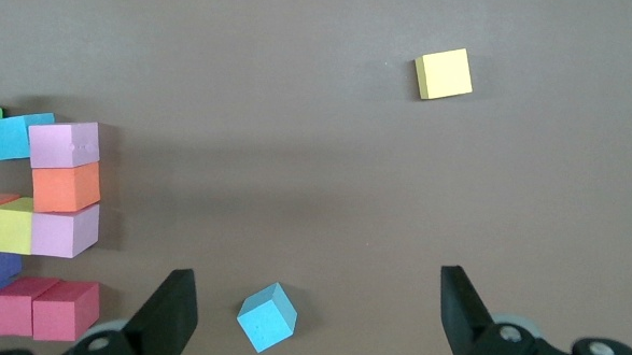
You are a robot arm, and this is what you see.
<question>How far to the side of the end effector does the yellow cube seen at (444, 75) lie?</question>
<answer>14 cm to the right.</answer>
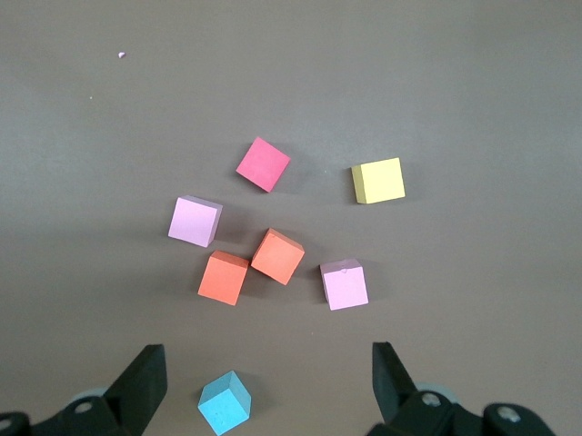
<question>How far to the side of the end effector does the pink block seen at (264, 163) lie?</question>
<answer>3 cm to the left.</answer>
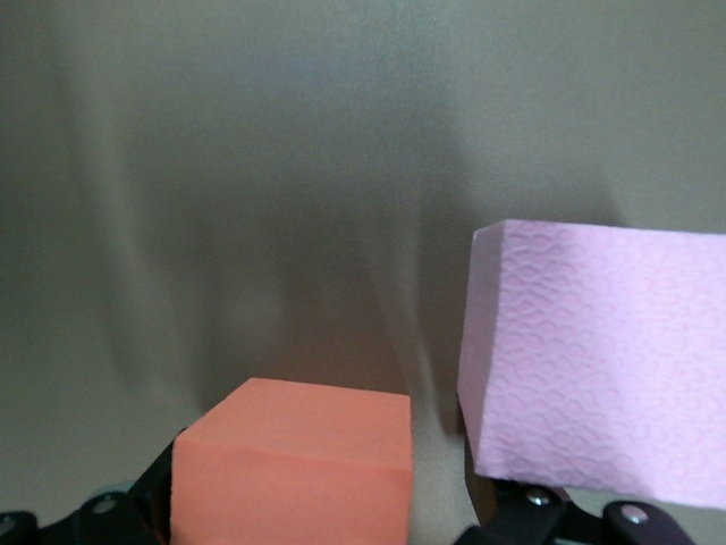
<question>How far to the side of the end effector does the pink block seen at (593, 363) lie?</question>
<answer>6 cm to the right.</answer>
